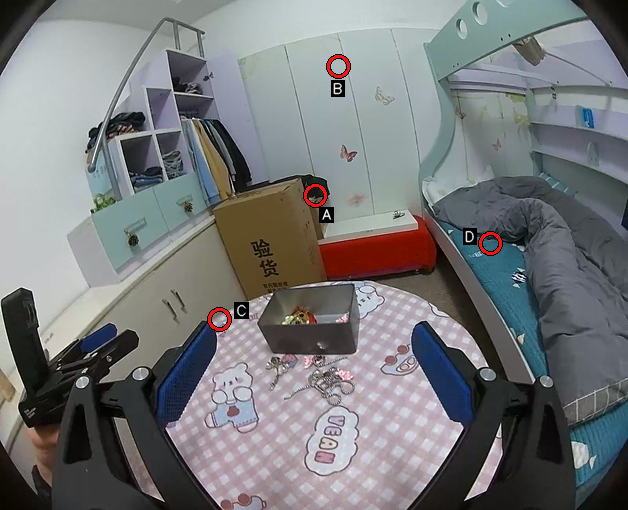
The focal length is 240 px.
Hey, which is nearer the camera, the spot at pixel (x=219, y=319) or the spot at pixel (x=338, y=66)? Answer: spot at pixel (x=219, y=319)
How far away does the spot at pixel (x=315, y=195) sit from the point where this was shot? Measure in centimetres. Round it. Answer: 157
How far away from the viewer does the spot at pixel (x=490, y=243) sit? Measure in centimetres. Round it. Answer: 95
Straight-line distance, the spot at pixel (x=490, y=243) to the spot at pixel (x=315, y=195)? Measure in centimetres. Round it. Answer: 110
